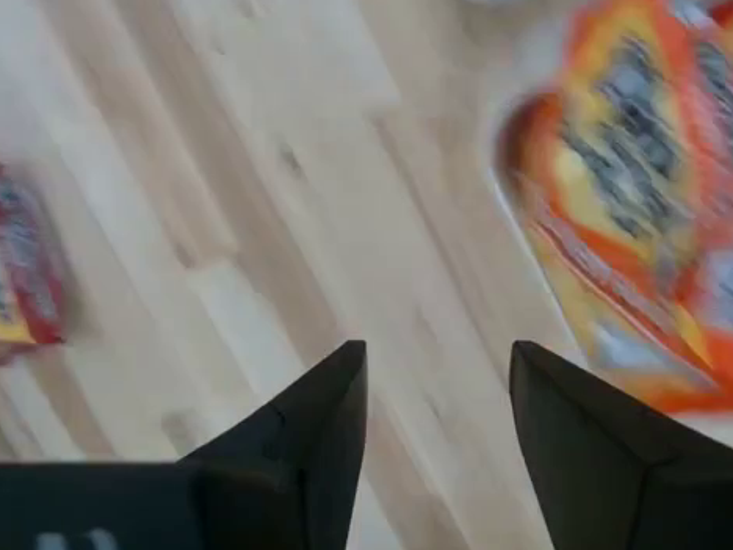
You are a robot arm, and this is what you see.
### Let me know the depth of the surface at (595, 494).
6.7 cm or so.

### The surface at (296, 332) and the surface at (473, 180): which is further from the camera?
The surface at (296, 332), by depth.

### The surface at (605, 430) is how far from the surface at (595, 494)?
Around 1.0 cm.

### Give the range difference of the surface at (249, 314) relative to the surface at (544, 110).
About 16.5 cm further away.

